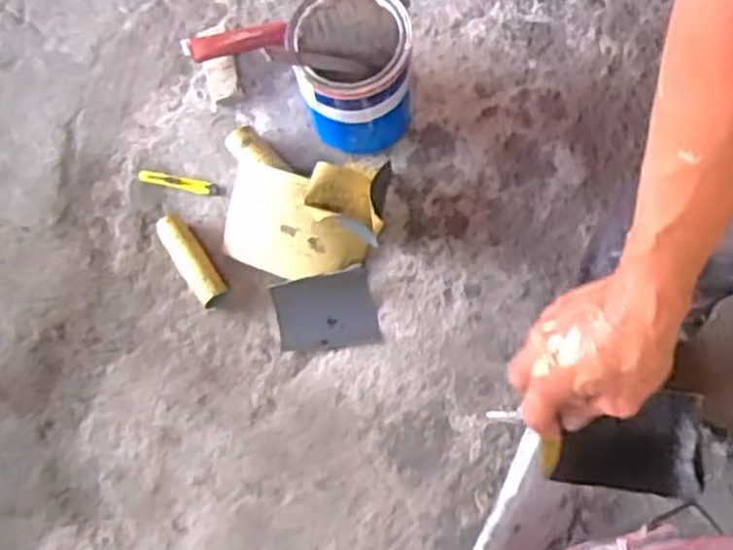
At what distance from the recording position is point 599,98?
4.057 ft

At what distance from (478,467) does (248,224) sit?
0.504 metres

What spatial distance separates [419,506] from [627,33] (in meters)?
0.818

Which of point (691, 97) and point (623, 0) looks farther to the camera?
point (623, 0)

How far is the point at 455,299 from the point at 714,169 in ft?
2.634

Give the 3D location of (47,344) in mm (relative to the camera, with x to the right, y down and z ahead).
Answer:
(-496, 108, 1207)

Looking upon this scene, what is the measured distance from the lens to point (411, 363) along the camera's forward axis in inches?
45.82

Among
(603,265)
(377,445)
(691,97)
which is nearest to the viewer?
(691,97)

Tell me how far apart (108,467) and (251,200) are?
1.492 ft

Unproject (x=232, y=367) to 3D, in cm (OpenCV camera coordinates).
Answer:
(-20.7, 14.4, 120.4)

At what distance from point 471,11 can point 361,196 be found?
1.320 feet

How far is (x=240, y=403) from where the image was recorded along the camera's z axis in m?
1.183

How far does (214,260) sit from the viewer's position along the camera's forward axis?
122.4 cm

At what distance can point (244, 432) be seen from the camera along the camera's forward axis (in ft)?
3.820

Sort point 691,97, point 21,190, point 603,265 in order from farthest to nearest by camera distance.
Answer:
point 21,190 → point 603,265 → point 691,97

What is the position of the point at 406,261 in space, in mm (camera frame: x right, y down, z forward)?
(62, -20, 1203)

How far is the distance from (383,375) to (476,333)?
152 millimetres

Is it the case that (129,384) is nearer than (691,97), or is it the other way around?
(691,97)

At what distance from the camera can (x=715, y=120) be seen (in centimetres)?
35.9

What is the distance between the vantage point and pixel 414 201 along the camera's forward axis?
48.23 inches

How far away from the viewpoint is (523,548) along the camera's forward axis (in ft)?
2.156

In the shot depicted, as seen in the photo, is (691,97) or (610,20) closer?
(691,97)

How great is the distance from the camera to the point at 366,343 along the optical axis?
1.184 m
